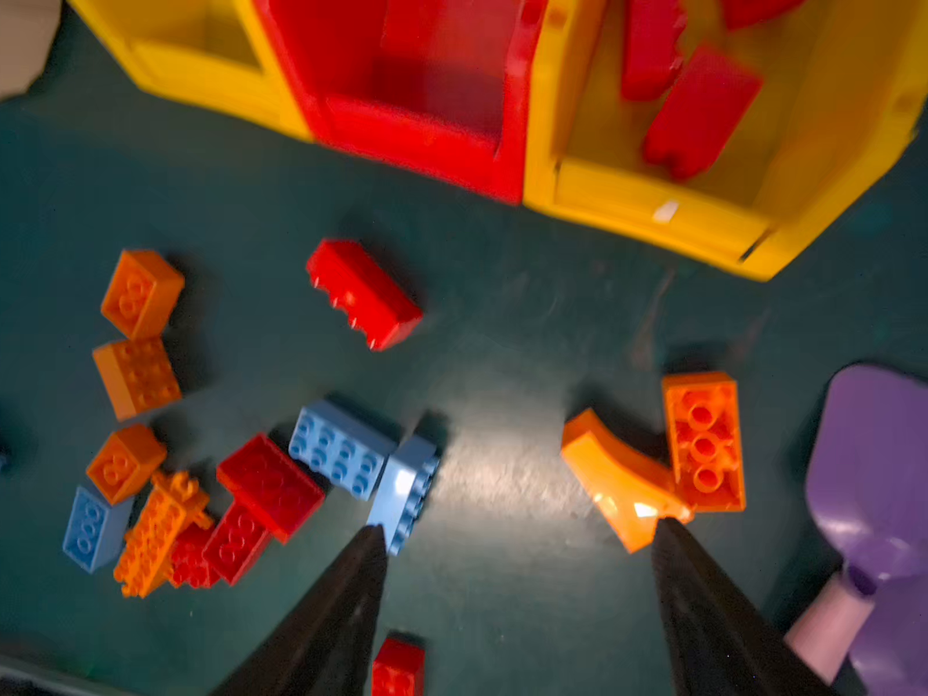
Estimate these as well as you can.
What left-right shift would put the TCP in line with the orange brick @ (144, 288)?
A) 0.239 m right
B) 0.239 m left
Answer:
B
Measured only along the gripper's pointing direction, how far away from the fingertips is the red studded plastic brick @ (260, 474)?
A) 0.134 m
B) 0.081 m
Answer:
A
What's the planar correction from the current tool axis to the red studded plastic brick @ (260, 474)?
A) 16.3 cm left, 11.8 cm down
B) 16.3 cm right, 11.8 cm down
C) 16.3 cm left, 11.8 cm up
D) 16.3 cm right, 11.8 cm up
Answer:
A
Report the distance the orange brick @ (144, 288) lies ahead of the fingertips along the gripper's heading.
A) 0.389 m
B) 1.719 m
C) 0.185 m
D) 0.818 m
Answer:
C
